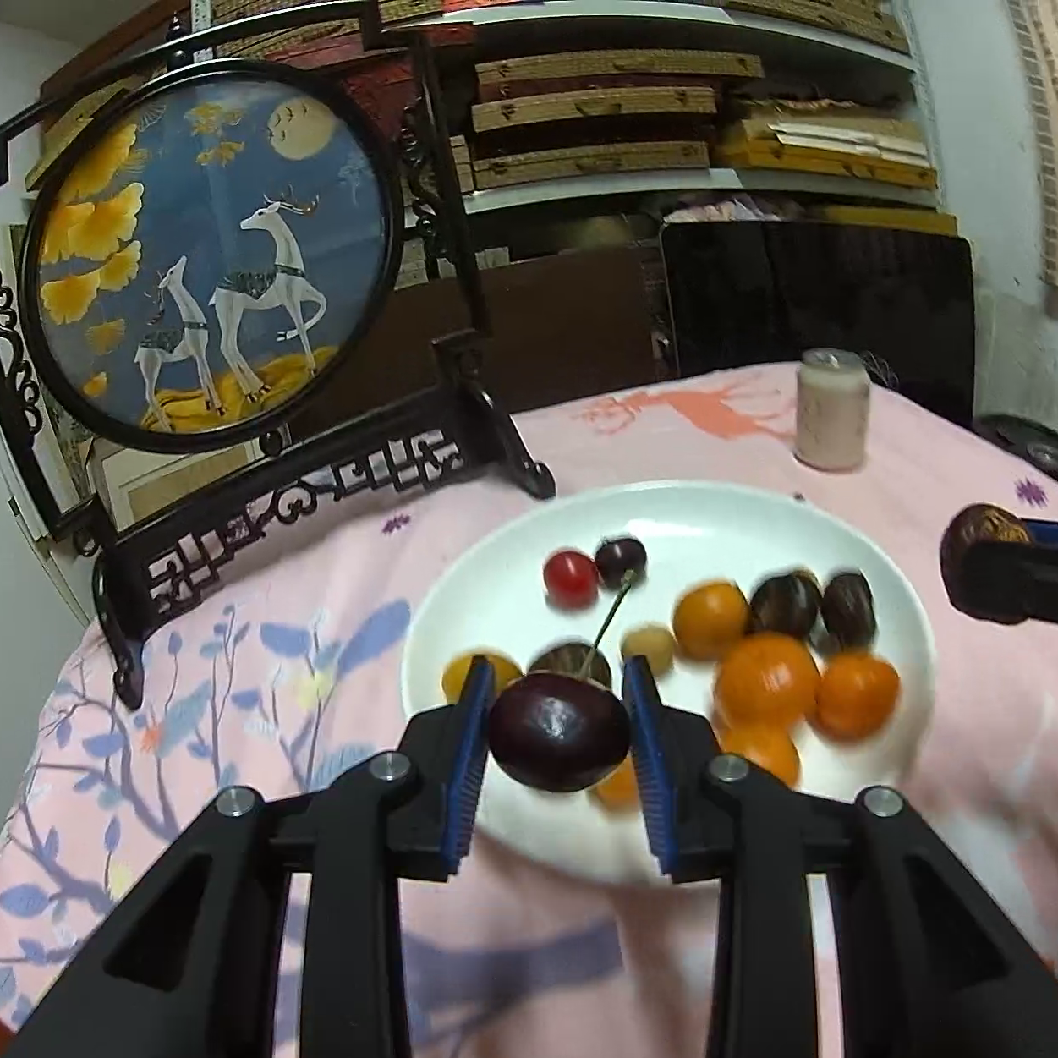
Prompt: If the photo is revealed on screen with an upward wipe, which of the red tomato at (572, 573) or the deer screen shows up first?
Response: The red tomato.

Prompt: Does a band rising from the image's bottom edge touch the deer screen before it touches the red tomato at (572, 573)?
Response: No.

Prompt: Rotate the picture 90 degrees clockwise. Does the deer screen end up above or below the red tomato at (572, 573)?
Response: Above.

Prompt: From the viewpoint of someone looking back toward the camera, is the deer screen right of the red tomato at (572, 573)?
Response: Yes.

